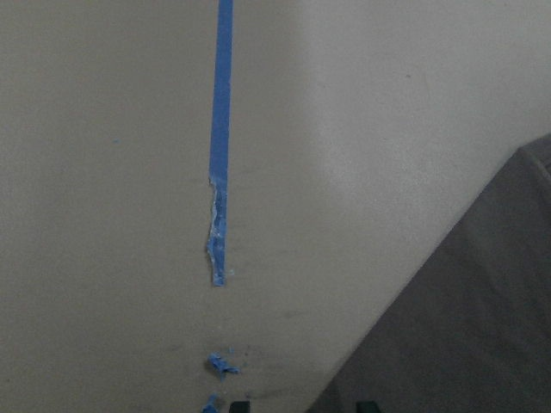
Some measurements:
How far off is pixel (405, 377) from whoever took this picture? Round it. Answer in a sentence.
Answer:
It's 18cm away.
Of the two, pixel (299, 336) and pixel (324, 17), which one is farther back? Answer in a sentence.
Answer:
Pixel (324, 17) lies farther out.
Depth of pixel (238, 102) from the viewer? Round it. Tell me briefly.
Answer:
Approximately 24cm.
